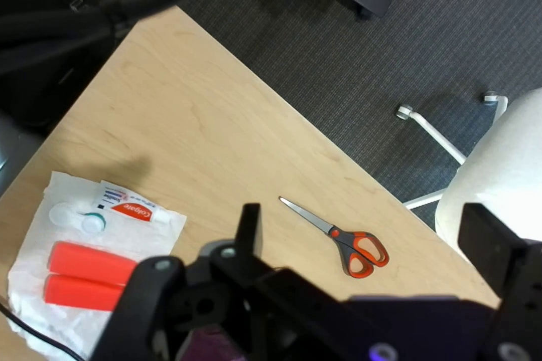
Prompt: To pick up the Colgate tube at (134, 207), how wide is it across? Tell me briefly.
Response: It's about 32 mm across.

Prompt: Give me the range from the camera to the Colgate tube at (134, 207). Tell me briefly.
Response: Roughly 489 mm from the viewpoint.

